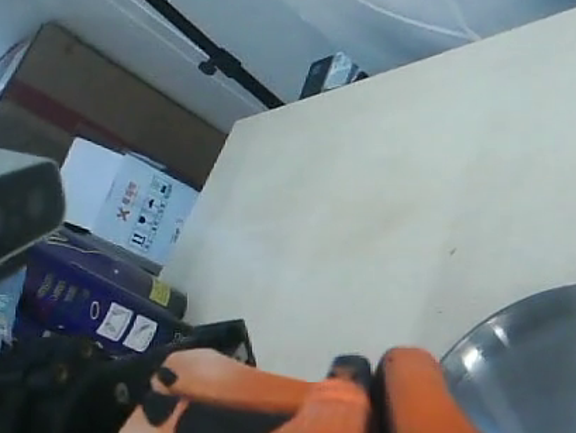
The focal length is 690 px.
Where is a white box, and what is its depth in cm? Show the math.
Position in the image: (126, 200)
Opposite edges: (104, 237), (140, 158)
Size in the image = √((140 − 104)² + (237 − 158)²) = 87 px
Actual size ≈ 20.3 cm
Depth = focal length × actual size / size in the image = 690 × 20.3 / 87 = 161.0 cm
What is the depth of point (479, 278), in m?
0.518
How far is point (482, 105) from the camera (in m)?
0.626
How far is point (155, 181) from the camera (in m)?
1.650
